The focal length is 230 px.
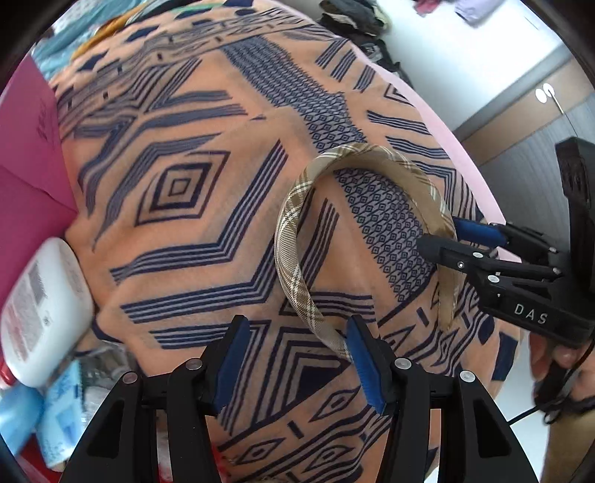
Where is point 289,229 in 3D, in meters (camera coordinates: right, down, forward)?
(-0.005, -0.016, 0.115)

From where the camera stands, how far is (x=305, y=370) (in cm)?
13.3

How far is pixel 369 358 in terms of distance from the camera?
8.2 centimetres

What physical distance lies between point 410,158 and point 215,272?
0.603 feet

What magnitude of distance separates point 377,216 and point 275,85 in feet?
0.462

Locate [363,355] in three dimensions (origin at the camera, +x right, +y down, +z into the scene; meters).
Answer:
(0.027, 0.040, 0.089)

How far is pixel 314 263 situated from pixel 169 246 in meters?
0.088

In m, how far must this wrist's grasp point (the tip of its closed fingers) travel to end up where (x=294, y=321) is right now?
0.004

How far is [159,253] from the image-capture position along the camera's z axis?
11.6 centimetres

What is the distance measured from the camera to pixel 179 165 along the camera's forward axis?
0.118 meters

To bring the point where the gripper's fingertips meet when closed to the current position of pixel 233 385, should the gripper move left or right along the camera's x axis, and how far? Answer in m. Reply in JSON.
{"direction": "left", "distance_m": 0.026}

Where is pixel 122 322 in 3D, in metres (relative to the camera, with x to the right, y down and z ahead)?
(-0.106, 0.037, 0.105)

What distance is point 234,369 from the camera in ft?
0.280

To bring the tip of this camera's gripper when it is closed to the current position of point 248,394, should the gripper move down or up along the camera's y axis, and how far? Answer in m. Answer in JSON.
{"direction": "down", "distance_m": 0.047}

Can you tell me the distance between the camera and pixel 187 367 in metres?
0.071

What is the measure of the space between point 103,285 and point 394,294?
0.647ft

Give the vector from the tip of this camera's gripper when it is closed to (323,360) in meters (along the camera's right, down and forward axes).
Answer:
(0.016, 0.028, 0.005)

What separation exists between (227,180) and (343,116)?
109mm

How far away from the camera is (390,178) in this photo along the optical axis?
16.3cm

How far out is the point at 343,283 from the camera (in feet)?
0.462

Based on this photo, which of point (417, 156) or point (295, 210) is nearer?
point (295, 210)

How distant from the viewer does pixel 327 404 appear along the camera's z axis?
0.131 m

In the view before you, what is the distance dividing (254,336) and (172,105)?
184 millimetres

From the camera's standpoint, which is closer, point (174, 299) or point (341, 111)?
point (174, 299)

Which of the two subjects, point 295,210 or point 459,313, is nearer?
point 295,210
